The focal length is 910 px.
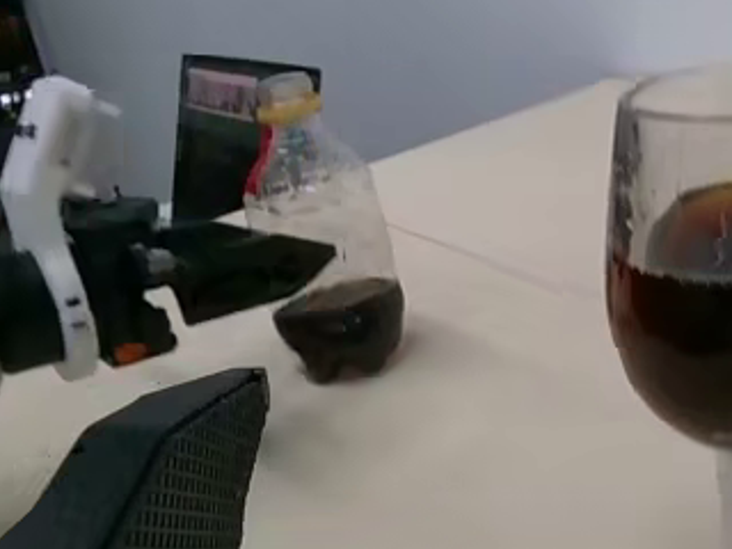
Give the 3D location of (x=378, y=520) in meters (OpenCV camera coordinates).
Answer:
(0.006, 0.100, 0.367)

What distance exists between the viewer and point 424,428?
1.383 ft

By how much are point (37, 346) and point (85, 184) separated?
7.1cm

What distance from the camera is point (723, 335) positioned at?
0.629ft

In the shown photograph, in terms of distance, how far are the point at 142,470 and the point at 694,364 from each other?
6.16 inches

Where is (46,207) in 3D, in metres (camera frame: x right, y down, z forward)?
(-0.127, -0.027, 0.382)

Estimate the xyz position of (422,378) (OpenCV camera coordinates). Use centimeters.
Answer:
(2.9, 5.3, 46.2)

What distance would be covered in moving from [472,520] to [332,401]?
0.12 m

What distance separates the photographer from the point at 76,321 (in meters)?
0.38

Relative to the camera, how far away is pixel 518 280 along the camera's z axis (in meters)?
0.55

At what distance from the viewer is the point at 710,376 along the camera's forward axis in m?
0.20

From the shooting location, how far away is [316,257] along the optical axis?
441mm

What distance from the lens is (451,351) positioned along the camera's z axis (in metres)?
0.48

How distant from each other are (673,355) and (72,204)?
275mm

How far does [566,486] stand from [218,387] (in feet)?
0.97

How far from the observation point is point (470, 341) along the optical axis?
489 millimetres

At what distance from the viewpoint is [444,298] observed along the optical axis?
1.784ft
